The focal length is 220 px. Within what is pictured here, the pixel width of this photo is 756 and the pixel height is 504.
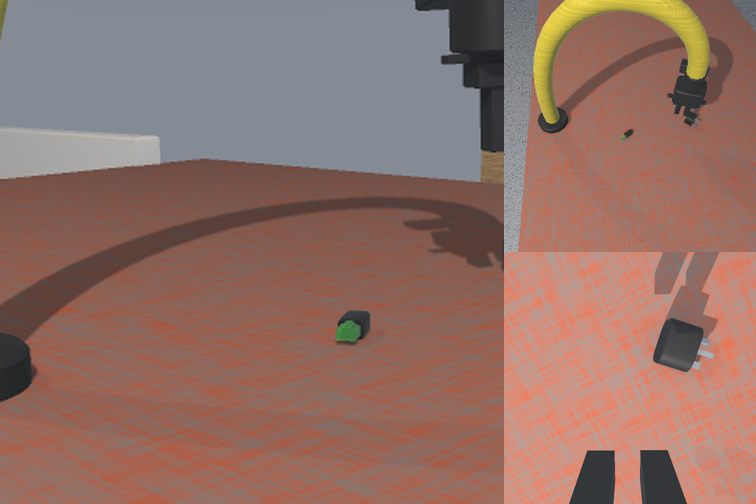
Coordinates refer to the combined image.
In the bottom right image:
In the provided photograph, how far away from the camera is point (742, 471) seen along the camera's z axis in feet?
0.750

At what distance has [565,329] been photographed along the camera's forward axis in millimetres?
195

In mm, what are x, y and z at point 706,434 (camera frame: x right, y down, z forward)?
(77, 57, 219)

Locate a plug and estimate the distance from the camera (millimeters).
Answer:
[680,345], 168 millimeters

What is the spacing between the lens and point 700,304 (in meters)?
0.198

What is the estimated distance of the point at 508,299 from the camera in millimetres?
188

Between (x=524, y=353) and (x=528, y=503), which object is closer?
(x=524, y=353)

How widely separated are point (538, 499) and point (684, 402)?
7.07 inches

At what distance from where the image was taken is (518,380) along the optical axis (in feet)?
0.655

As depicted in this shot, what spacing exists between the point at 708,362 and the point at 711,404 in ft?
0.138

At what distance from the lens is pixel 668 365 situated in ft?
0.575

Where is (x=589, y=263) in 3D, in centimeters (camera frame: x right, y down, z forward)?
(-3.5, -9.9, 18.7)

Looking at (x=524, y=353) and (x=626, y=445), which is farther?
(x=626, y=445)

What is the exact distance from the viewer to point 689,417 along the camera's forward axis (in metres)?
0.215

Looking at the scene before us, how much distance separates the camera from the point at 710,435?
22.0cm

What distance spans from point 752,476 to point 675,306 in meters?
0.192

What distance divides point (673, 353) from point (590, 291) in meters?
0.092
